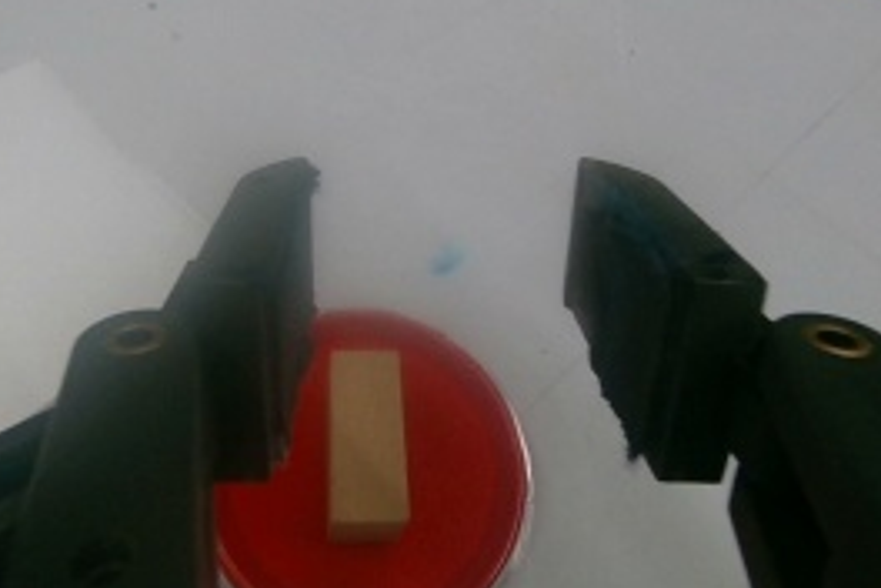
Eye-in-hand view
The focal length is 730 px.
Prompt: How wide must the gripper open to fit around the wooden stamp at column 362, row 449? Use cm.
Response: Approximately 1.5 cm.

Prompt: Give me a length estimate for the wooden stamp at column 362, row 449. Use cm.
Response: Approximately 3.7 cm.

